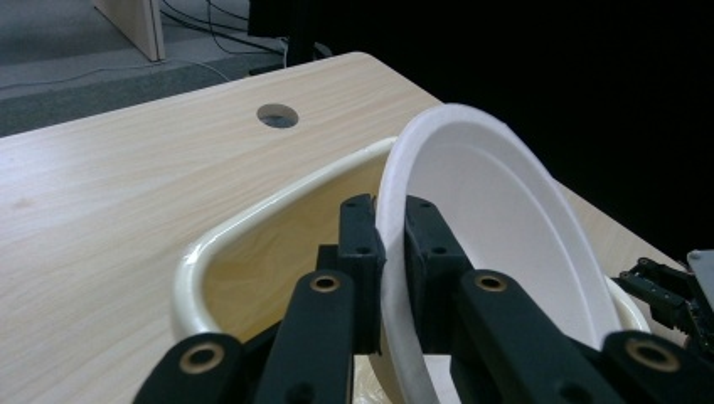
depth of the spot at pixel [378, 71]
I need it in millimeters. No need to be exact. 573
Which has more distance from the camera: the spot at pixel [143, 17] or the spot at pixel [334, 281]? spot at pixel [143, 17]
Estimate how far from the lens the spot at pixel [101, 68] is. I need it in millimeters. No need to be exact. 1390
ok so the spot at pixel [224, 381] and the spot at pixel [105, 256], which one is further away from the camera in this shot spot at pixel [105, 256]
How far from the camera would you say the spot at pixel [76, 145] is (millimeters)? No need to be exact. 332
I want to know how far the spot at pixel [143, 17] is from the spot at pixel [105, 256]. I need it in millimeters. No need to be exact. 1490
